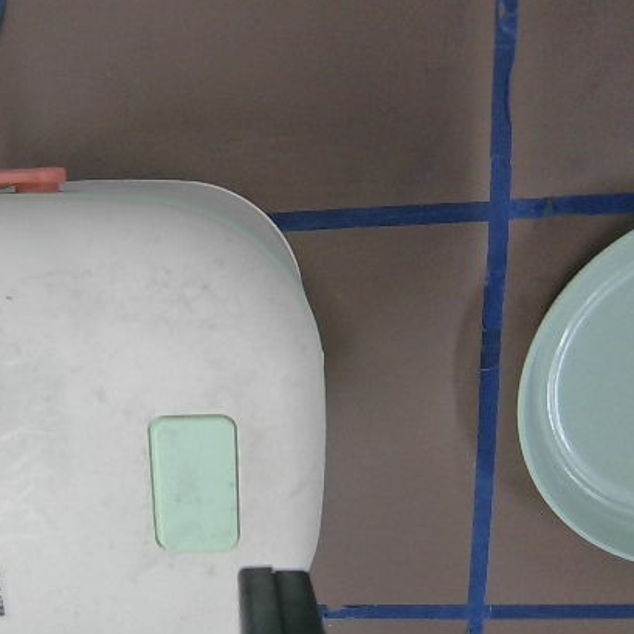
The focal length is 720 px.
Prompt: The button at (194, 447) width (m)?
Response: Best guess: 0.025 m.

